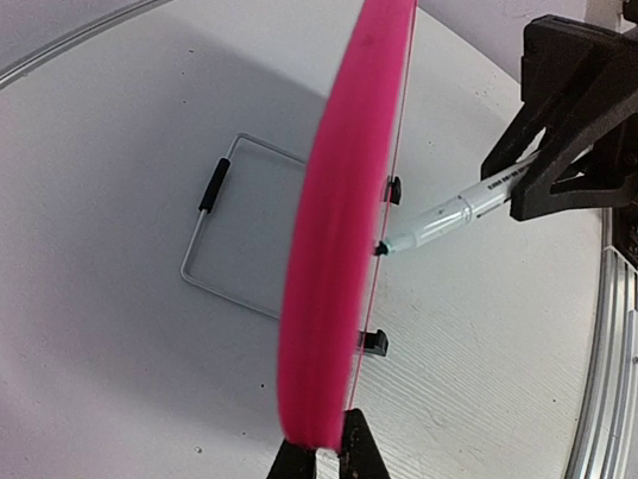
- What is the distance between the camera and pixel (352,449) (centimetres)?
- It's roughly 7.3 centimetres from the lens.
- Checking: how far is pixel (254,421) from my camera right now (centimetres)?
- Somewhere near 26.9 centimetres.
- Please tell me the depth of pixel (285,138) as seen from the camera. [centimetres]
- 39.9 centimetres.
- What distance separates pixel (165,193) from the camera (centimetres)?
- Looks like 32.6 centimetres.
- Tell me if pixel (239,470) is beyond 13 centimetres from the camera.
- yes
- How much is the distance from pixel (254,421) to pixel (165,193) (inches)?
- Looks like 7.8 inches.
